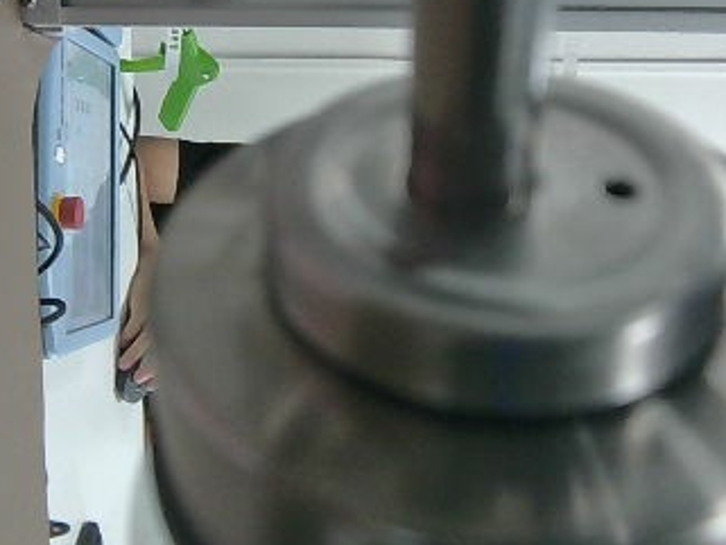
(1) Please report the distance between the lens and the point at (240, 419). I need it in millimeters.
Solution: 117
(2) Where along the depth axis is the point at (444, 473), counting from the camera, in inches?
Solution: 4.4
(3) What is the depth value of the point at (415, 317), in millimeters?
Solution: 113
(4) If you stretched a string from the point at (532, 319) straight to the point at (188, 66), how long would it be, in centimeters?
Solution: 110.6
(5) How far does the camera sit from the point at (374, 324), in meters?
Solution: 0.115
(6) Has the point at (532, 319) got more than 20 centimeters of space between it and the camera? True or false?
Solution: false
